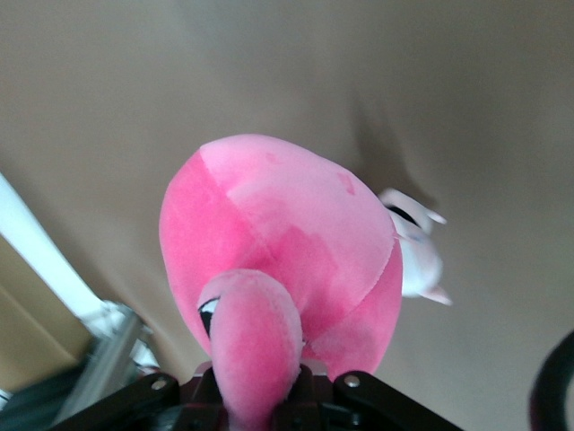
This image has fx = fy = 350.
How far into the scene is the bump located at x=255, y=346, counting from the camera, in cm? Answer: I'd estimate 10.2 cm.
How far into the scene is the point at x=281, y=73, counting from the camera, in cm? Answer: About 48.6 cm from the camera.
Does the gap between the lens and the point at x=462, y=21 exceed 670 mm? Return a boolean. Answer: false
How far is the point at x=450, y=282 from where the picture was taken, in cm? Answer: The point at x=450, y=282 sits about 65.9 cm away.
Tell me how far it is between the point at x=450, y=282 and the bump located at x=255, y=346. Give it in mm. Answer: 648 mm or so.
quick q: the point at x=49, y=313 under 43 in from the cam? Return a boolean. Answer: true
